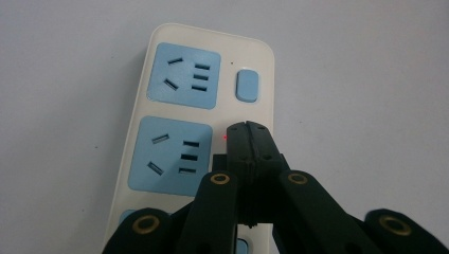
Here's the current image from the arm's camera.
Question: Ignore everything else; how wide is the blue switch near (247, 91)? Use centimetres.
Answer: Approx. 1.2 cm

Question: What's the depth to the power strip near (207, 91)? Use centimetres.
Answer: Approx. 11.8 cm

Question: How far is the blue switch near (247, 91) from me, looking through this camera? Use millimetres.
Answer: Approx. 121 mm

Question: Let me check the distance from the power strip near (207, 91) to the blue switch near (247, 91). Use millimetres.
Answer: Approx. 21 mm

